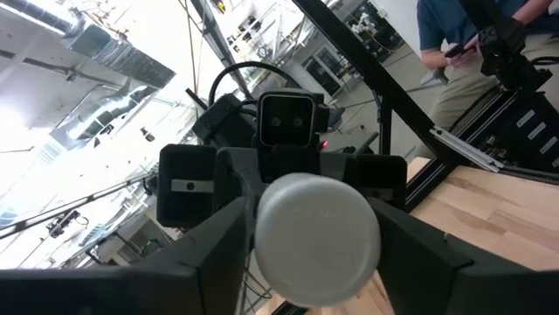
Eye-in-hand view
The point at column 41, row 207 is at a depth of 322.8 cm.
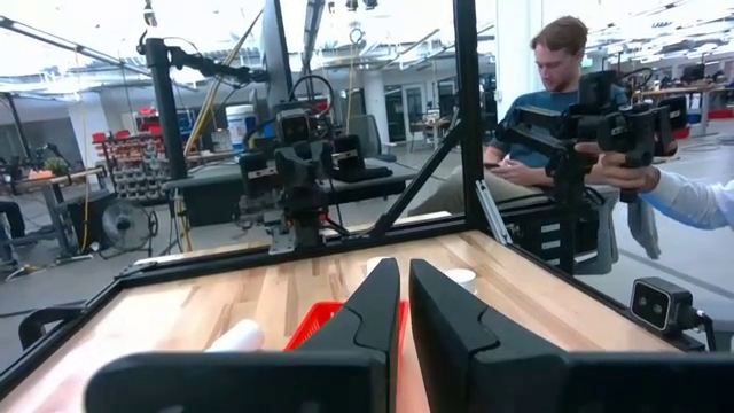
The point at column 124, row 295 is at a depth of 67.8 cm.
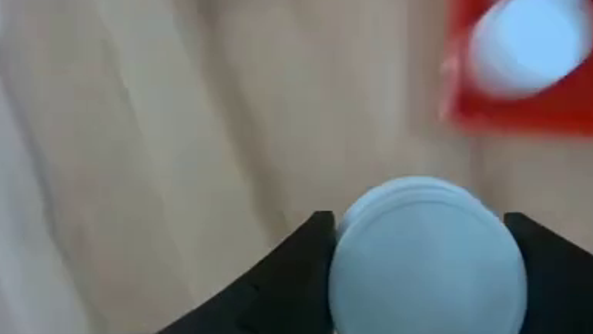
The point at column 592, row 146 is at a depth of 23.8 cm.
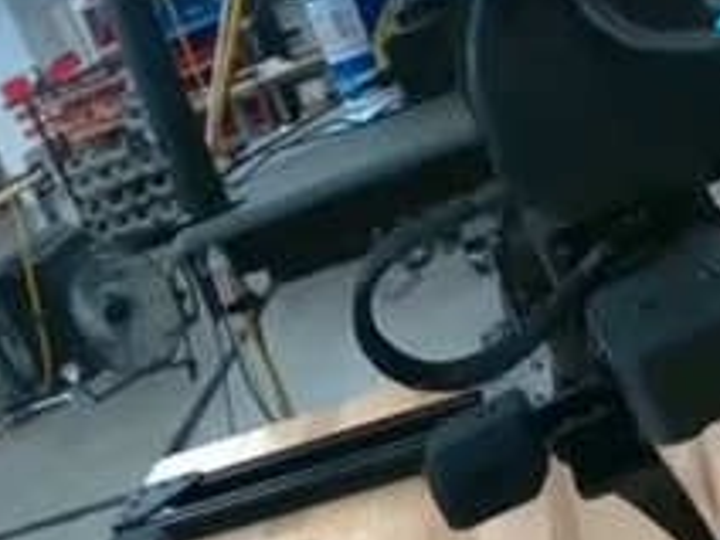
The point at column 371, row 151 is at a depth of 114.9 cm.
